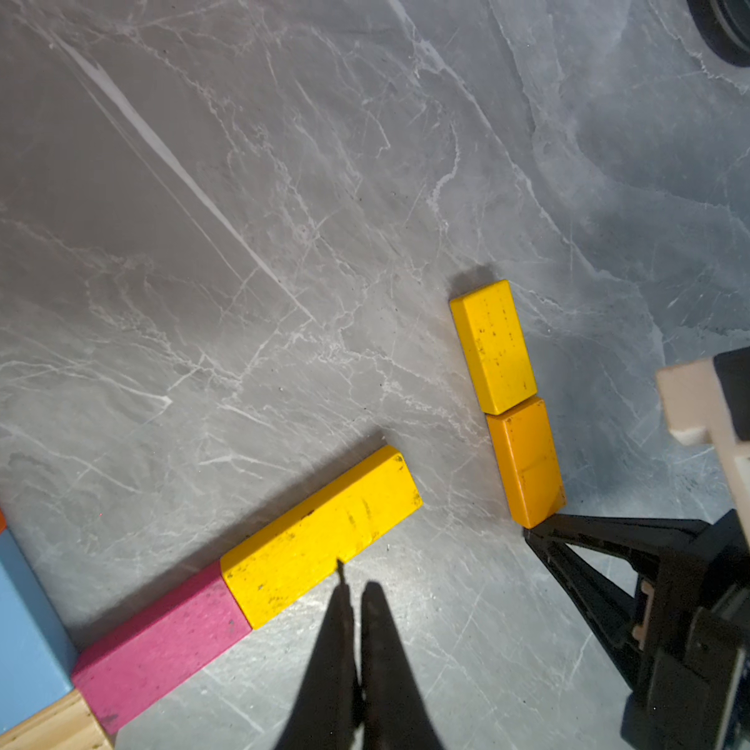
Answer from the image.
The yellow brick at (338,522) measures 3.0 cm across.
In the real world, the longest dimension of the yellow brick at (338,522) is about 9.0 cm.
